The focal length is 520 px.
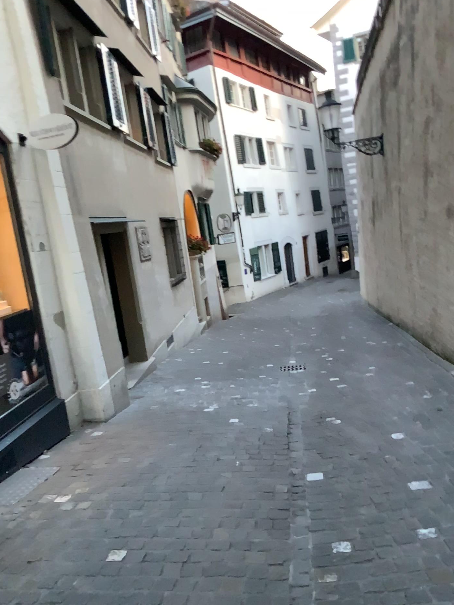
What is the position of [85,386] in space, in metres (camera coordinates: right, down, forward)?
(-1.37, 0.81, 5.00)

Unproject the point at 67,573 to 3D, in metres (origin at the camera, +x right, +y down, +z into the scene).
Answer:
(-0.74, 1.26, 2.41)

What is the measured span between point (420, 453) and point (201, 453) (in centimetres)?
152

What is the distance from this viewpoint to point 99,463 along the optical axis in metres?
3.78

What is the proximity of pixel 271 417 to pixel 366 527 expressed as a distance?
205 centimetres

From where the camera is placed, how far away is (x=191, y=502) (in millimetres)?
3045

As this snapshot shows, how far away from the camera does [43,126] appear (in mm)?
4415

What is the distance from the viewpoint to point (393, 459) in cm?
330

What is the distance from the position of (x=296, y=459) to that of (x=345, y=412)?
40.0 inches

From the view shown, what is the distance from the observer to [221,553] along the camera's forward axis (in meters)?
2.48

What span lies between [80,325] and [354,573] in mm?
3510

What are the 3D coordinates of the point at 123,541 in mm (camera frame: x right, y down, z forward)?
(-531, 1230, 2667)

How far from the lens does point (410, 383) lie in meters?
4.96

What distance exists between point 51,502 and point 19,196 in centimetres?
259

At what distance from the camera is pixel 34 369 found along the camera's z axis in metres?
4.35

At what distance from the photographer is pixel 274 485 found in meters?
3.18

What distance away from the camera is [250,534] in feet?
8.65

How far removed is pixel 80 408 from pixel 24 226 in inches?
71.0
